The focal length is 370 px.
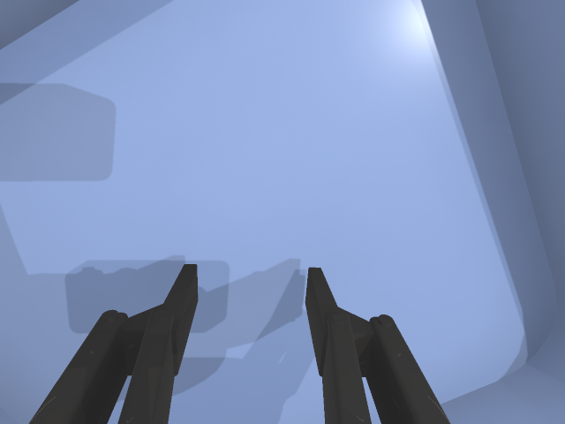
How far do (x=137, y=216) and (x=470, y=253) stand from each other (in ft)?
0.492

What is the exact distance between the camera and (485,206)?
16.3cm

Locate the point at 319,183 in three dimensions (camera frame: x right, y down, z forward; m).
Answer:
(0.015, -0.012, 0.156)

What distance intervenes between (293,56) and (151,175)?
73mm

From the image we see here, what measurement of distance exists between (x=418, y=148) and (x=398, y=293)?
6.9 cm

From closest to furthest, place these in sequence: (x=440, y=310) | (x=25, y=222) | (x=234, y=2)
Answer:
1. (x=234, y=2)
2. (x=25, y=222)
3. (x=440, y=310)

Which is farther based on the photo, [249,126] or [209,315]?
[209,315]

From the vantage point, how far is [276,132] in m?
0.147

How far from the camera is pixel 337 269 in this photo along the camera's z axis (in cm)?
17.1

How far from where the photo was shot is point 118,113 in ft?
0.465

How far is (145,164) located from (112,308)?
7.2 cm

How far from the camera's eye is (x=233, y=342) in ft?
0.599

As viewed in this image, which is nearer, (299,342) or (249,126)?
(249,126)

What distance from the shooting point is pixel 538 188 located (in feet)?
0.502

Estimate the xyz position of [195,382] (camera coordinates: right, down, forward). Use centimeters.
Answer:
(-4.5, 8.8, 19.0)

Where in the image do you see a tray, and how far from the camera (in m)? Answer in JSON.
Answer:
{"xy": [282, 185], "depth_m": 0.155}

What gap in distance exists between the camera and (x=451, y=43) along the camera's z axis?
0.456 feet

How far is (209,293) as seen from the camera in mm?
172
